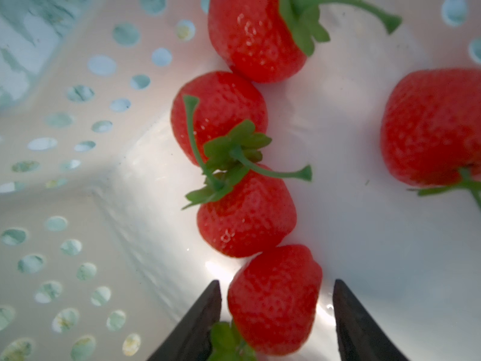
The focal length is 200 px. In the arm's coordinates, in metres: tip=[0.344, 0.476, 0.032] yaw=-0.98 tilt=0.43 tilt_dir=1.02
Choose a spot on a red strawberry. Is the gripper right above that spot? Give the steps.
Red strawberry: pixel (274, 287)
Spot straight below the gripper: (270, 292)
Gap right in the picture: about 0.004 m
Gap up in the picture: about 0.012 m
Picture right, in the arm's axes = (cos(yaw), sin(yaw)) = (cos(-0.98), sin(-0.98)) = (0.557, -0.830)
Picture up, in the arm's axes = (-sin(yaw), cos(yaw)) = (0.830, 0.557)
Move = gap right * picture right + gap up * picture up = 0.004 * (0.557, -0.830) + 0.012 * (0.830, 0.557) = (0.012, 0.003) m
New position = tip + move = (0.344, 0.476) + (0.012, 0.003) = (0.356, 0.479) m
Distance to move = sqrt(0.012^2 + 0.003^2) = 0.012 m
Lined up (within 0.02 m)? 0.012 < 0.02, so yes
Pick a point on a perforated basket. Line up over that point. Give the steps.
Perforated basket: pixel (94, 265)
Spot straight below the gripper: (270, 292)
Gap right in the picture: about -0.107 m
Gap up in the picture: about 0.000 m
Picture right, in the arm's axes = (cos(yaw), sin(yaw)) = (cos(-0.98), sin(-0.98)) = (0.557, -0.830)
Picture up, in the arm's axes = (-sin(yaw), cos(yaw)) = (0.830, 0.557)
Move = gap right * picture right + gap up * picture up = -0.107 * (0.557, -0.830) + 0.000 * (0.830, 0.557) = (-0.060, 0.089) m
New position = tip + move = (0.344, 0.476) + (-0.060, 0.089) = (0.284, 0.565) m
Distance to move = sqrt((-0.060)^2 + 0.089^2) = 0.107 m
Lined up before the move (within 0.02 m)? 0.107 >= 0.02, so no
